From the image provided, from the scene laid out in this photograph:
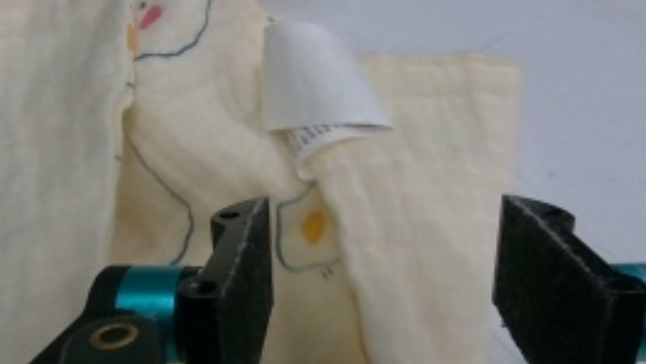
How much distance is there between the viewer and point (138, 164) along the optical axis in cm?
14.7

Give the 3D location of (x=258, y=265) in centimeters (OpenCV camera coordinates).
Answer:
(-1.1, 1.4, 8.9)

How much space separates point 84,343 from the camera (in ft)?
0.206

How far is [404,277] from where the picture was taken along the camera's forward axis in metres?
0.136

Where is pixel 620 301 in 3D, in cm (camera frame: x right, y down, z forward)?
(3.8, 1.5, 6.6)

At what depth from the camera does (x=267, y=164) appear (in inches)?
5.92

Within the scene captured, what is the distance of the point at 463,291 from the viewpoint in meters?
0.142

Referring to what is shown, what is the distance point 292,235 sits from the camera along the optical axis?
0.140 m

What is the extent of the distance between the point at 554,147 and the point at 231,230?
164mm

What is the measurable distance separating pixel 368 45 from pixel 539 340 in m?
0.163

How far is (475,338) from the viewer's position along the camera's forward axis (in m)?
0.136

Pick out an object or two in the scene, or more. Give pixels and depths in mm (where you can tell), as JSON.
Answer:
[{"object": "small white sewn-in label", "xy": [314, 94]}, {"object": "cloth", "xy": [409, 331], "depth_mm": 123}]

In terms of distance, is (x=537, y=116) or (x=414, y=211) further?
(x=537, y=116)

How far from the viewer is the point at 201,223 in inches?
5.42

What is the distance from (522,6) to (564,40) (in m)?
0.027

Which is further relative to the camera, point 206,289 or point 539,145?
point 539,145

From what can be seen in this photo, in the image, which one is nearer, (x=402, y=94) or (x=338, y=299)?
(x=338, y=299)
